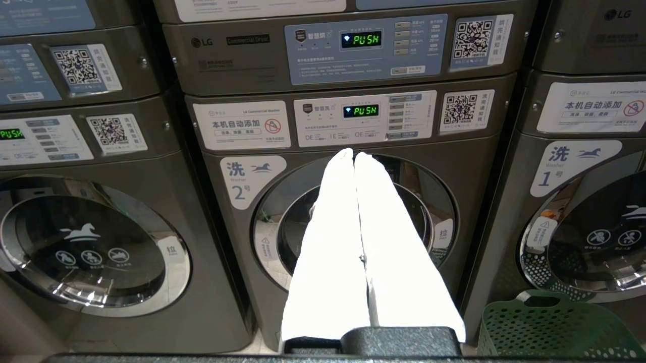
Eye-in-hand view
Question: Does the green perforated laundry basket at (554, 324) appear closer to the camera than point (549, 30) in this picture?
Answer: No

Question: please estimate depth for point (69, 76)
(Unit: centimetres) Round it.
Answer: Its depth is about 63 cm.

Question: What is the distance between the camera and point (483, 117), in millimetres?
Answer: Estimated at 691 mm.

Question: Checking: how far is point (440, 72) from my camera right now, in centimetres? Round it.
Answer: It's about 63 cm away.

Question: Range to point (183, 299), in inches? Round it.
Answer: Depth: 41 in.

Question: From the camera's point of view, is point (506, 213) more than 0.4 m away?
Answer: Yes

